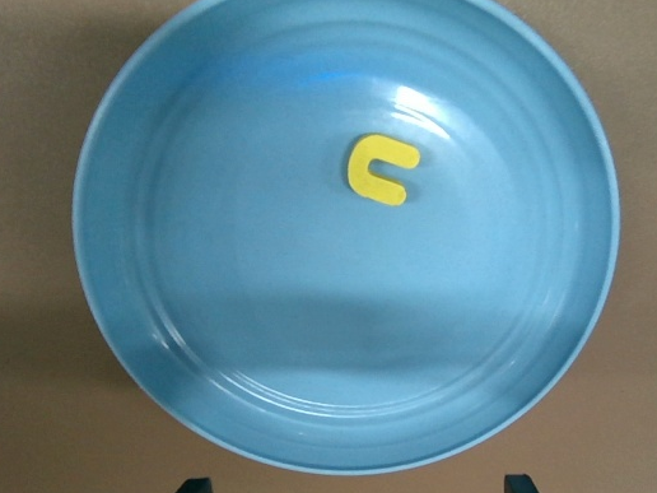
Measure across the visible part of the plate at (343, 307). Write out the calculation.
Physical size ≈ 19.0 cm
Edges: (74, 234), (616, 234)
Size in the image = 616 - 74 = 542 px
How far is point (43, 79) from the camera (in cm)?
16.6
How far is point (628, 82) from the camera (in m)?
0.182
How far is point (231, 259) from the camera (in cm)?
19.6
